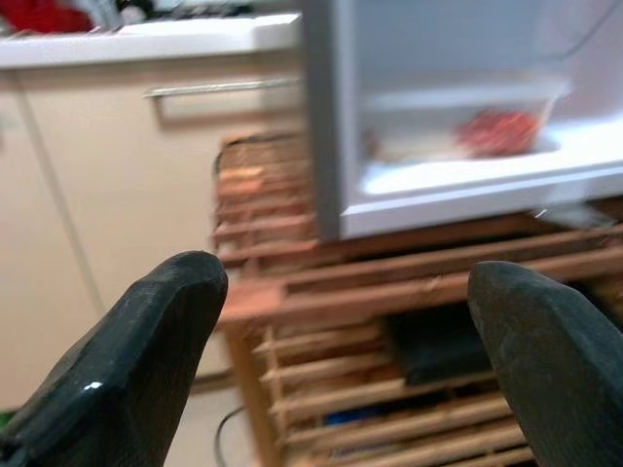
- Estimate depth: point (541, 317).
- Estimated at 0.071 metres.
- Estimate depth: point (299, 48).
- Estimated at 0.260 metres.
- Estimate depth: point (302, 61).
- Estimated at 0.264 metres.
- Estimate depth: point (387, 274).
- Estimated at 0.312 metres.
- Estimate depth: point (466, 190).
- Estimated at 0.344 metres.
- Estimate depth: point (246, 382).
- Estimated at 0.313 metres.
